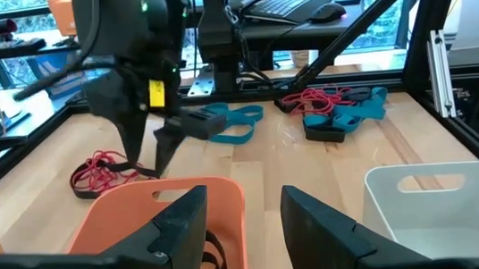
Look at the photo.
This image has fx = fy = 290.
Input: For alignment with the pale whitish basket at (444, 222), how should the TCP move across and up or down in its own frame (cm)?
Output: right: 21.5 / down: 11.3
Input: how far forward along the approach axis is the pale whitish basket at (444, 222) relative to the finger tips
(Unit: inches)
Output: 5.9
